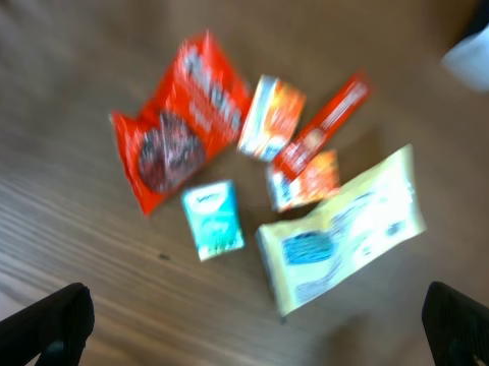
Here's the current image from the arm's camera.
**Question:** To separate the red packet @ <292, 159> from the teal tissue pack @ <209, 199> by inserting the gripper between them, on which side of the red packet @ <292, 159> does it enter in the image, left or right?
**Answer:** left

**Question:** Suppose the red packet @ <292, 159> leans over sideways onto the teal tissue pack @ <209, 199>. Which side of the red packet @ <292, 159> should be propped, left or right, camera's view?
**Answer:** left

